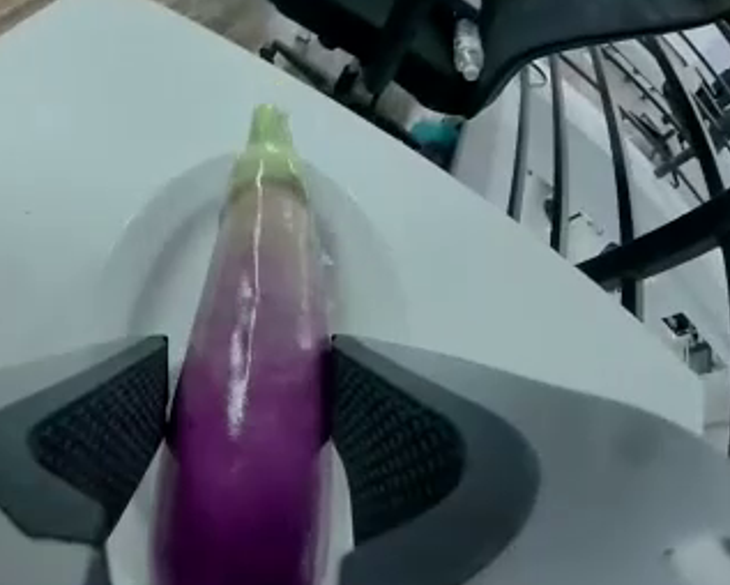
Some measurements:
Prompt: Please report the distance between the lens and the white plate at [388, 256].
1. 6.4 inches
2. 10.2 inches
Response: 1

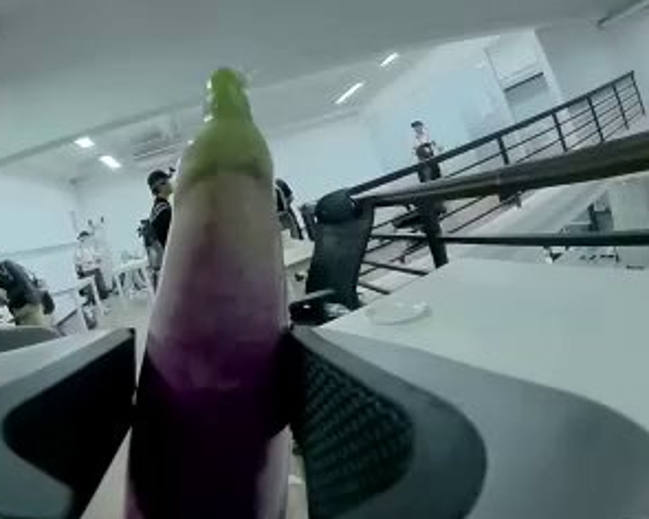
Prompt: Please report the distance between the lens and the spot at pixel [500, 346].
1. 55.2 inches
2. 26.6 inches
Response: 2

